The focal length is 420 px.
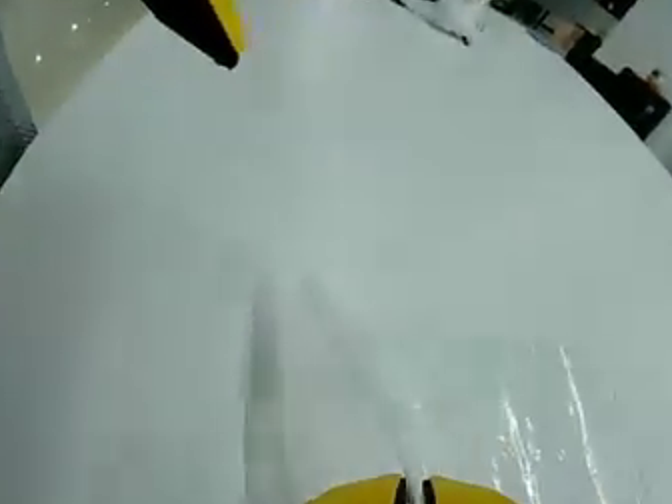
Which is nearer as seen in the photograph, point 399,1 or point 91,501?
point 91,501

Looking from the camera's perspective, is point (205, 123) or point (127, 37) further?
point (127, 37)

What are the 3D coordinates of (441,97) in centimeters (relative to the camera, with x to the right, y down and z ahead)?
(11.8, -18.5, 46.4)

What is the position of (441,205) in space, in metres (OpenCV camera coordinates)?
(0.079, -0.036, 0.313)

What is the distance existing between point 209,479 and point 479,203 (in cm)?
29.1

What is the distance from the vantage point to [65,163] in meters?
0.209

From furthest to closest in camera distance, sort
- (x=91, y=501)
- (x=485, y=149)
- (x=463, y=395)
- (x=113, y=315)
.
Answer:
(x=485, y=149)
(x=463, y=395)
(x=113, y=315)
(x=91, y=501)

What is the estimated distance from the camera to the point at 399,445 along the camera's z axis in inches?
6.95

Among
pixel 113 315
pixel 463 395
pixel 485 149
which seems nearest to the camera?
pixel 113 315

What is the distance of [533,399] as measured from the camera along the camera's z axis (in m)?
0.219

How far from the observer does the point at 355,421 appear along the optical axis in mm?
178

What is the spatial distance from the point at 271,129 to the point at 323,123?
0.163 feet

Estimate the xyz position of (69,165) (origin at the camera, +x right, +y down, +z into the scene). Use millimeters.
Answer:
(-159, -51, 209)

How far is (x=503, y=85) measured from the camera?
2.050ft

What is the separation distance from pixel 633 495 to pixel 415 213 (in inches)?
9.92

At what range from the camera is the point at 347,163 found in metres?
0.304

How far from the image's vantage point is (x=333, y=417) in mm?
176

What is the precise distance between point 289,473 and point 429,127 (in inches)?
13.46

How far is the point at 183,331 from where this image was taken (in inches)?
7.01

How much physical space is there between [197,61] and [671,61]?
8.856ft

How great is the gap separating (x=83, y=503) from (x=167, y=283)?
10.7 centimetres

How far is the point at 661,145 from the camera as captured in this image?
1.857m

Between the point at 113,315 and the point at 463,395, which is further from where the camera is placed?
the point at 463,395
